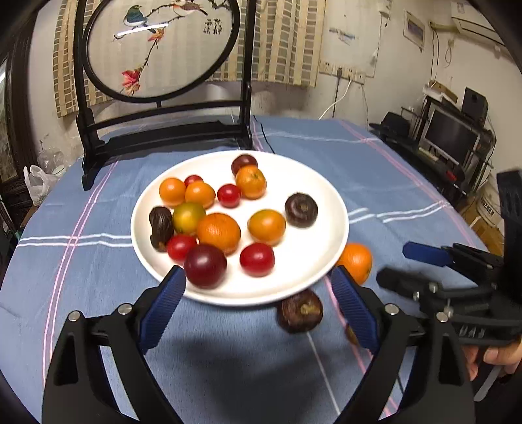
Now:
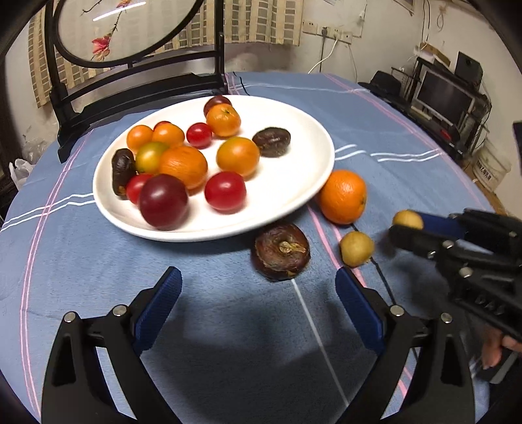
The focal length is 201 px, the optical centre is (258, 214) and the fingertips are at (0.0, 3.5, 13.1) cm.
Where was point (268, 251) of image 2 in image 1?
[292, 312]
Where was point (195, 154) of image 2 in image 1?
[230, 223]
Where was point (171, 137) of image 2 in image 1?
[203, 195]
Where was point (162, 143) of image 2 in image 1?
[197, 205]
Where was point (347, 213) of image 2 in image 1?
[355, 280]
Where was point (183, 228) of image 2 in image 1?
[220, 287]
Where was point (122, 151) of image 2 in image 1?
[162, 210]
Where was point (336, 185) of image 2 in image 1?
[348, 257]
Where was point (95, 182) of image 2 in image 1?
[133, 232]
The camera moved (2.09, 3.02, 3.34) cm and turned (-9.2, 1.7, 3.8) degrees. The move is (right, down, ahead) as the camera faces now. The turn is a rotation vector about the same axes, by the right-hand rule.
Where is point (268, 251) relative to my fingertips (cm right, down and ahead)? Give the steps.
Match in image 1: (292, 312)
Lens distortion: too large to triangulate
Depth ≈ 12.8 cm
Right of the camera = (x − centre x) × depth ÷ focal length = (268 − 258) × 12.8 ÷ 201 = 0.6 cm
Down from the camera = (y − centre y) × depth ÷ focal length = (251 − 214) × 12.8 ÷ 201 = 2.4 cm
From the fingertips = (right, down, depth) − fingertips = (0.6, 2.4, 12.8) − (0.0, 3.5, 13.1) = (0.6, -1.1, -0.3) cm
Between the fingers? maybe
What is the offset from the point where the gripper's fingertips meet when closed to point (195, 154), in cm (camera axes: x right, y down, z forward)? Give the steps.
Match in image 1: (230, 223)
Lens distortion: too large to triangulate
Depth ≈ 15.5 cm
Right of the camera ≈ -5.2 cm
Down from the camera ≈ -5.0 cm
From the fingertips = (right, down, depth) − fingertips = (-5.2, -5.0, 15.5) − (0.0, 3.5, 13.1) = (-5.2, -8.5, 2.4) cm
Between the fingers? no
